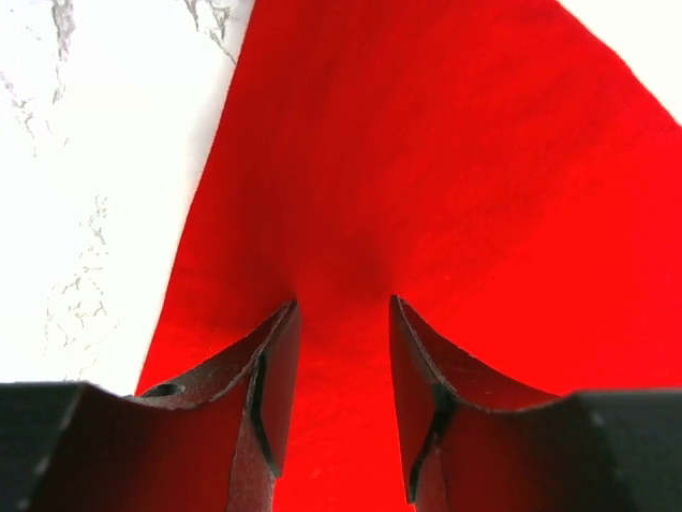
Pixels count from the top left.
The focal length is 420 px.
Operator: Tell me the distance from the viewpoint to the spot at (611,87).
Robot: 0.144 meters
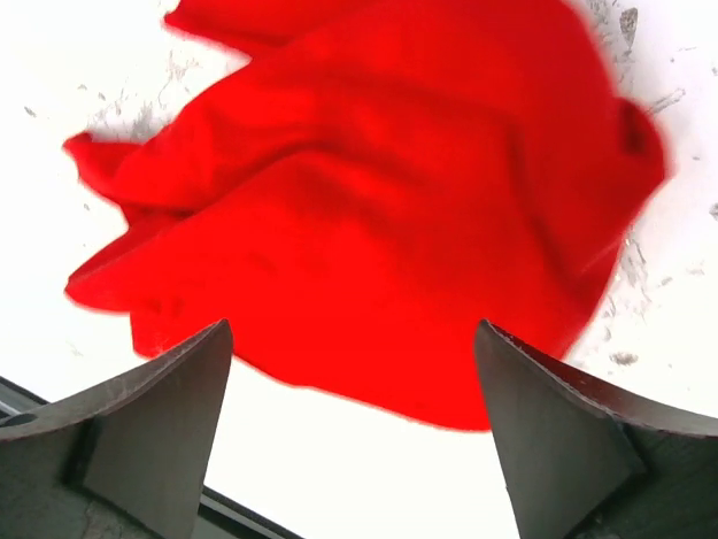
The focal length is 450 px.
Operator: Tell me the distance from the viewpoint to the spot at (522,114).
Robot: 0.196 meters
